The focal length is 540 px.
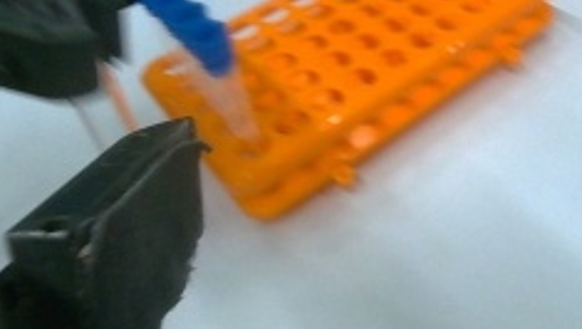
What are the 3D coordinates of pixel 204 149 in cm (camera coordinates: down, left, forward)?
(-0.8, 4.2, 27.5)

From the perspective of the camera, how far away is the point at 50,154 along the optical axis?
14.64 inches

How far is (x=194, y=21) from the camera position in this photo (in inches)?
8.70

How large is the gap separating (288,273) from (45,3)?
174 mm

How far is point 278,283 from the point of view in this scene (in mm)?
272

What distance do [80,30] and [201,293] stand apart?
0.17m

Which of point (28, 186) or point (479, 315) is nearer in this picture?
point (479, 315)

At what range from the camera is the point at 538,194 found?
0.874ft

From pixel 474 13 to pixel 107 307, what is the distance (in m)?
0.29

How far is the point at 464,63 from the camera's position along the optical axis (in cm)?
31.1

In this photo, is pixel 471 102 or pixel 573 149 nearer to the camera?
pixel 573 149

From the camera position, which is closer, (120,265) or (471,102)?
(120,265)

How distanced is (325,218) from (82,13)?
172mm

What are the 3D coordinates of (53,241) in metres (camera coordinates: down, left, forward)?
(0.009, 0.027, 0.066)

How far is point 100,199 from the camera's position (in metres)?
0.07

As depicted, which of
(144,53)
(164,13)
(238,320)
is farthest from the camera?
(144,53)

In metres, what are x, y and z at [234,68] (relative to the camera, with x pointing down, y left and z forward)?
(-0.040, 0.023, 0.226)

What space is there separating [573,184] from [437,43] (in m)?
0.10

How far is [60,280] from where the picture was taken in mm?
68

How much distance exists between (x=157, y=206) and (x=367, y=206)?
0.21 meters

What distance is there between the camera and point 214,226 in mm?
304

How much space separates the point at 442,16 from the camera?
0.30 metres

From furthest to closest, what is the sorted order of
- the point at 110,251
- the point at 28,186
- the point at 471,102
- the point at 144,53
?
the point at 144,53 → the point at 28,186 → the point at 471,102 → the point at 110,251
